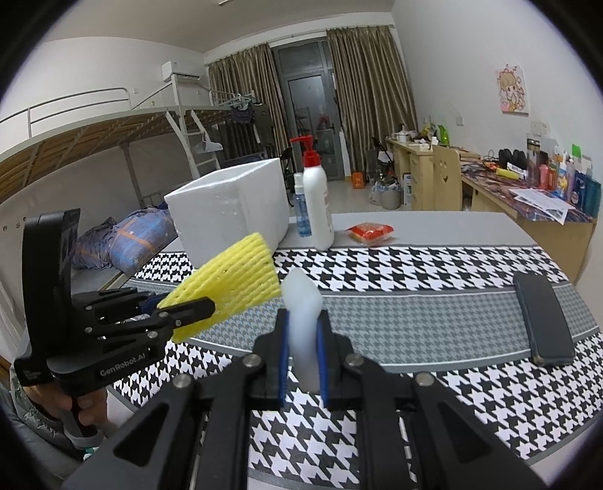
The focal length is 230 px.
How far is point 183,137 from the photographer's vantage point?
1.554 meters

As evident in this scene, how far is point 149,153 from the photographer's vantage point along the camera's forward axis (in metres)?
2.239

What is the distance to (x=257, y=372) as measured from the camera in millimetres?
70

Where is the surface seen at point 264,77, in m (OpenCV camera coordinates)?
(-0.616, -2.949, 2.926)

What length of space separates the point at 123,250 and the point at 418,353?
1516 mm

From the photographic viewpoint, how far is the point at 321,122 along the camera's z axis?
11.147ft

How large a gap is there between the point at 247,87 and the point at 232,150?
1.213 m

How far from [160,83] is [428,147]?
137.34 inches

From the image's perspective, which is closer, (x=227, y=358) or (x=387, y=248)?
(x=227, y=358)

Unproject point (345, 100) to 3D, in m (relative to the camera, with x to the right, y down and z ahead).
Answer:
(0.683, -2.437, 2.976)

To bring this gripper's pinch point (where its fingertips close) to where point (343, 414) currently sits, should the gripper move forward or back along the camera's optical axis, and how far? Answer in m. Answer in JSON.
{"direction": "forward", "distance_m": 0.034}

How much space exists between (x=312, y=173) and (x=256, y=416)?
13.19 inches

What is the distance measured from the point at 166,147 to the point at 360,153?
2918 mm

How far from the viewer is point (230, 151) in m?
3.748

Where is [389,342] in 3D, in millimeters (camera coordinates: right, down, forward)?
(93, 91, 220)

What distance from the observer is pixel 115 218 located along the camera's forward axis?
6.102 feet

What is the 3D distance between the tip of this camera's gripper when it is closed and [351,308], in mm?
161

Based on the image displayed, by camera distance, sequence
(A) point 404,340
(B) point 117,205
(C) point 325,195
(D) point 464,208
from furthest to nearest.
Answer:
(B) point 117,205, (D) point 464,208, (C) point 325,195, (A) point 404,340

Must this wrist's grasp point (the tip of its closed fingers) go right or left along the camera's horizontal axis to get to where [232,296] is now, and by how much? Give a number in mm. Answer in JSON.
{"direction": "left", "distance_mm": 61}

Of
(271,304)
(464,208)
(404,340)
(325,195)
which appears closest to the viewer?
(404,340)

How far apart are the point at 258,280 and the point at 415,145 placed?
2.189 meters

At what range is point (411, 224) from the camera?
0.439 metres

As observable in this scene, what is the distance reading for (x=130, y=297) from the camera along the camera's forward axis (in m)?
0.161

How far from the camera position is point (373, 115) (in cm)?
301.8

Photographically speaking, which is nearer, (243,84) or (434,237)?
(434,237)

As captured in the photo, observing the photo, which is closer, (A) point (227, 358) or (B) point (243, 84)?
(A) point (227, 358)

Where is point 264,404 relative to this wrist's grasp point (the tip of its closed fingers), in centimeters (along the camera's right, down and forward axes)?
(-1.3, 1.1, -6.7)
